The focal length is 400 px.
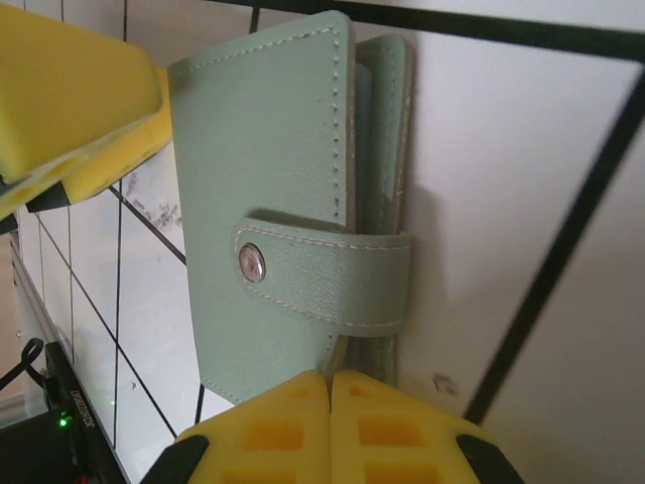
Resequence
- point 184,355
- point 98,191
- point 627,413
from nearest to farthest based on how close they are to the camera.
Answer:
point 627,413 → point 98,191 → point 184,355

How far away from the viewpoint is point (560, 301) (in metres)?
0.07

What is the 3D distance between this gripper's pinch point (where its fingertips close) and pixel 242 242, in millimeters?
42

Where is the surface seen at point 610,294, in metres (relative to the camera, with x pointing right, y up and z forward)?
(0.047, -0.008, 0.064)

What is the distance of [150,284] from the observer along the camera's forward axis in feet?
0.66

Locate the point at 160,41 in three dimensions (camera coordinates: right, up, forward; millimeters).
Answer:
(-65, 82, 159)

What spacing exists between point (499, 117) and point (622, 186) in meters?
0.02

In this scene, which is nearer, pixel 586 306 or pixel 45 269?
pixel 586 306

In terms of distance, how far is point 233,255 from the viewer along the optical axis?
0.342ft

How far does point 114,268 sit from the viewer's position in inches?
9.36

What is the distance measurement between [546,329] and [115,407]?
297 mm

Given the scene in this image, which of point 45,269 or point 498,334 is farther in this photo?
point 45,269

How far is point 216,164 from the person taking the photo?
10.6 cm

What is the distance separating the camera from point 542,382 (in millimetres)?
74

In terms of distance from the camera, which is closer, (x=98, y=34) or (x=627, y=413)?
(x=627, y=413)

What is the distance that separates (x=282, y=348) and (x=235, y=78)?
6.7cm

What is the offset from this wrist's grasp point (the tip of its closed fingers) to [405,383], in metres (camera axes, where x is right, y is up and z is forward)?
(0.018, 0.001, 0.004)

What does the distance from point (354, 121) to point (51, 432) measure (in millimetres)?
365

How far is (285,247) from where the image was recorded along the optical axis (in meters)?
0.09

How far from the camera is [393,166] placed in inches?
3.25

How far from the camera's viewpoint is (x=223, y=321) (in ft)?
0.39

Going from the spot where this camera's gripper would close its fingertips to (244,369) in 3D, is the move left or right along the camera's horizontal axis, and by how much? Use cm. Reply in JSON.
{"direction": "left", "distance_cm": 2.5}

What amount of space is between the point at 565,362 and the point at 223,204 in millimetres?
85

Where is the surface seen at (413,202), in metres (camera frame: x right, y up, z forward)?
(0.020, 0.010, 0.088)

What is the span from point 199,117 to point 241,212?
0.096 feet

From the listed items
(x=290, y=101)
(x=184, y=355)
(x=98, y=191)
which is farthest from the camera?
(x=184, y=355)

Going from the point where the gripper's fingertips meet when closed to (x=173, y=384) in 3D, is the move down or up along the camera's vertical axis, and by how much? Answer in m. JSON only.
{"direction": "down", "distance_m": 0.035}
